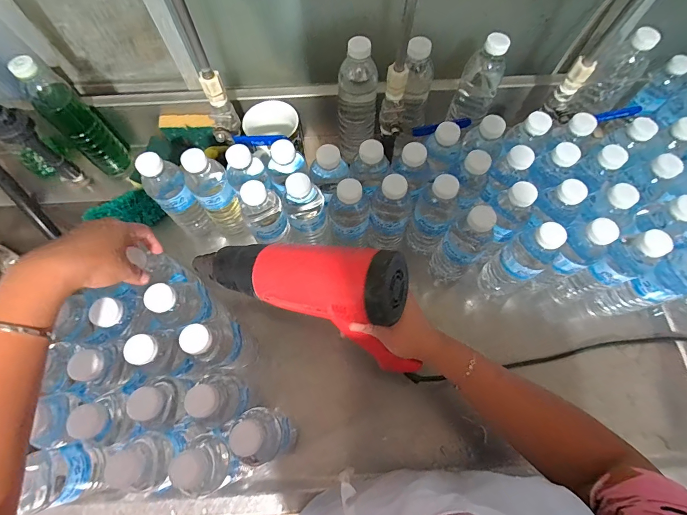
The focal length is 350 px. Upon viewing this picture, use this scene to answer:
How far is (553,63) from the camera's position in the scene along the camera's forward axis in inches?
24.13

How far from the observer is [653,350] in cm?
51.5

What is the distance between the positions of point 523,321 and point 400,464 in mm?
282

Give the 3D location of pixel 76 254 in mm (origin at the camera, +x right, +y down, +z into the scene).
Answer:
(-228, -2, 301)

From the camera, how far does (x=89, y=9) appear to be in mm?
567

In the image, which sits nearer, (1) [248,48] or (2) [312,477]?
(2) [312,477]

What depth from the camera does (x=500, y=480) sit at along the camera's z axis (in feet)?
1.019

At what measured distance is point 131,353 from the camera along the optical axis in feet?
1.204

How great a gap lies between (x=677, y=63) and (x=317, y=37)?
584 millimetres

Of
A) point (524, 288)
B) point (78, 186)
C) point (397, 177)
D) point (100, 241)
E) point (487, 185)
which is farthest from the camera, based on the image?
point (78, 186)

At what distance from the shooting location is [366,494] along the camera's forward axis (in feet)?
1.015

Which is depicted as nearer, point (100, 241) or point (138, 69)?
point (100, 241)

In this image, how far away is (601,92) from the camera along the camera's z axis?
0.543m

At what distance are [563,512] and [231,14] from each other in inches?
28.59

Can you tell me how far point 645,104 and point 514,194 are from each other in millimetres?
410

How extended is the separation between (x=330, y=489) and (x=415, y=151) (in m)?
0.454

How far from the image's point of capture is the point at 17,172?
2.159ft

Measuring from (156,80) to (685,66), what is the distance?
93.6 cm

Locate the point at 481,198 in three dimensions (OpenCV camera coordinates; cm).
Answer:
(20.0, -8.6, 51.0)

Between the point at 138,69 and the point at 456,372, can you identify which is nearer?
the point at 456,372

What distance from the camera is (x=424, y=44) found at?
472 millimetres

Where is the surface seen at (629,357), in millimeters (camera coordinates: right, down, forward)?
(418, 147, 514)

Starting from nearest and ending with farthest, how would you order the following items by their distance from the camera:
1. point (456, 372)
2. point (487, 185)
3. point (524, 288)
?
1. point (456, 372)
2. point (487, 185)
3. point (524, 288)
